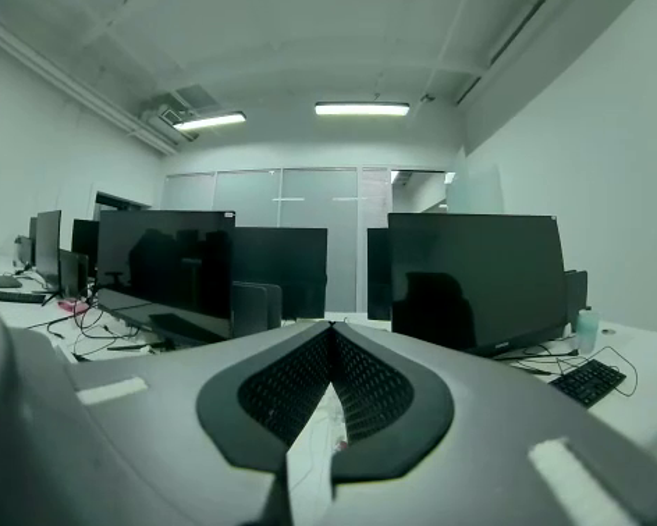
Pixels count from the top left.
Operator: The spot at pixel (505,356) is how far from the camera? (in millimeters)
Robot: 546 millimeters.
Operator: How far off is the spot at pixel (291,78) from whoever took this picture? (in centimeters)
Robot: 227.8 centimeters.
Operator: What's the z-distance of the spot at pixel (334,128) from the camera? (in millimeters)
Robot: 2776 millimeters.
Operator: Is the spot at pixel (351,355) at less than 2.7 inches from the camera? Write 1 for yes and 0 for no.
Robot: 0
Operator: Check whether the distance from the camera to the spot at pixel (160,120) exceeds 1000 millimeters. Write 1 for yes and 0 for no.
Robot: 1
